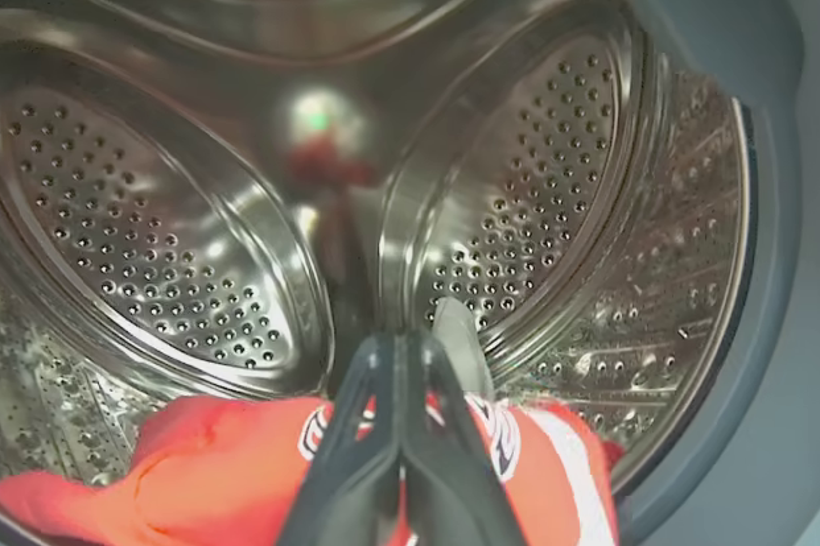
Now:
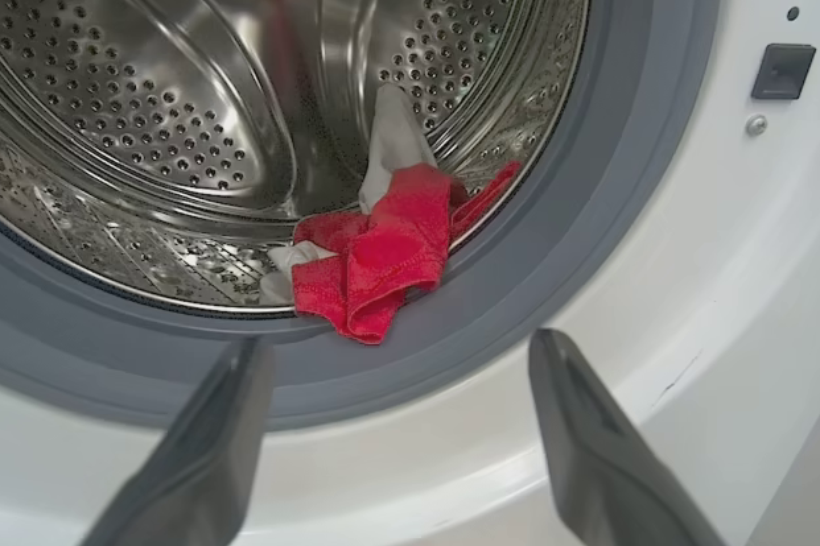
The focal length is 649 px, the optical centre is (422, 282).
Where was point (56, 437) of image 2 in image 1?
out of view
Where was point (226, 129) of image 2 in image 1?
[263, 308]
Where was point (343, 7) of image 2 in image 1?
[411, 203]
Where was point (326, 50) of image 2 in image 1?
[386, 245]
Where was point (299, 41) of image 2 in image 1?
[357, 231]
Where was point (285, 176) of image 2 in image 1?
[321, 361]
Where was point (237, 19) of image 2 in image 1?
[291, 202]
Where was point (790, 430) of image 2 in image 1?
out of view
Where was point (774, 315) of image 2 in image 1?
out of view
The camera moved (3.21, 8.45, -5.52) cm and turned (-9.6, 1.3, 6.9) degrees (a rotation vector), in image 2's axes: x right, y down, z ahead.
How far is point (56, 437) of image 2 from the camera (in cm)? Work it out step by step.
Match in image 1: out of view, so can't triangulate
Depth: about 26.6 cm
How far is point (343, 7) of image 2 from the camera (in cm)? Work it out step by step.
Match in image 1: (411, 203)
Lens distortion: small
Without the rotation = (411, 203) rotated by (9.6, -1.3, -6.9) degrees = (379, 92)
Parallax in y = 92 - 7 = 85 px
Pixels from centre = 92 - 282 = -190 px
Depth = (focal length * move down - pixels from centre * move ahead) / parallax = (649 * 8.45 - (-190) * (-5.52)) / 85 = (5484.05 - 1048.8) / 85 = 4435.25 / 85 = 52.2 cm
